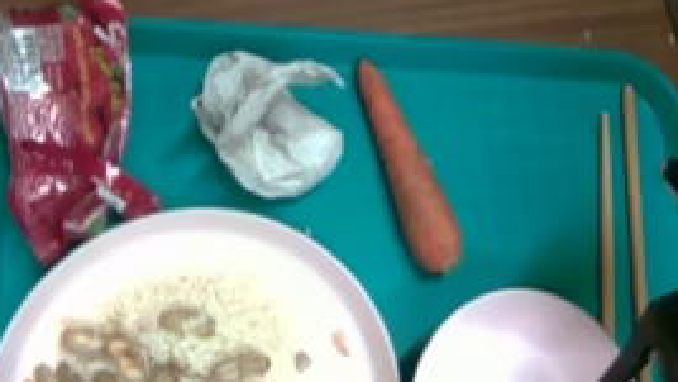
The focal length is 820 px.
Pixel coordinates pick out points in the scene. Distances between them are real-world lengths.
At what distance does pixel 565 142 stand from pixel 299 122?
0.174m

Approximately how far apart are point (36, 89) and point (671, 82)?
14.85 inches

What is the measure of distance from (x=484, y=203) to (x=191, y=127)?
170 millimetres

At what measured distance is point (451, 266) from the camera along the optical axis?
44.0 centimetres

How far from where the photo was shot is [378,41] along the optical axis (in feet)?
1.579

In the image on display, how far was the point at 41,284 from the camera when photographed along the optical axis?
389 mm

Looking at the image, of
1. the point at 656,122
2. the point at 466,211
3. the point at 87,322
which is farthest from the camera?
the point at 656,122

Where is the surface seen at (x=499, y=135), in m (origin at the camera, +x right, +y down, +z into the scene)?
(0.098, -0.034, 0.491)

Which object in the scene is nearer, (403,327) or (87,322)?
(87,322)

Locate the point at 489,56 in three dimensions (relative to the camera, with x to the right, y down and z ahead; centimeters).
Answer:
(9.3, -8.3, 49.7)

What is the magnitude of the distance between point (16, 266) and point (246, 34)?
169mm

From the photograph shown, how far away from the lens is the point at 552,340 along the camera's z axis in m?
0.424

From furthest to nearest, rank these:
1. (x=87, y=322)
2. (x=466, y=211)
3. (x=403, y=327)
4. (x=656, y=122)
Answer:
(x=656, y=122) > (x=466, y=211) > (x=403, y=327) > (x=87, y=322)

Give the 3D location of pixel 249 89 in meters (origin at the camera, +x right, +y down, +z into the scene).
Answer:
(-0.044, -0.051, 0.414)

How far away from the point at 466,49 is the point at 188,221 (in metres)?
0.198

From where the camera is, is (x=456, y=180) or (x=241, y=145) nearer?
(x=241, y=145)

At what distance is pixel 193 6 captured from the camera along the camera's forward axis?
1.577ft

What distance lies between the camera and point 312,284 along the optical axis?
0.422 meters

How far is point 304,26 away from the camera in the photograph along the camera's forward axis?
0.491 meters

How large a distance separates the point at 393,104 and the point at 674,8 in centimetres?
23.2

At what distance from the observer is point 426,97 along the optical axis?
0.489 m

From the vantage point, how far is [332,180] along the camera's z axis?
1.503 feet

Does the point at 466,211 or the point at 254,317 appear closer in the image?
the point at 254,317
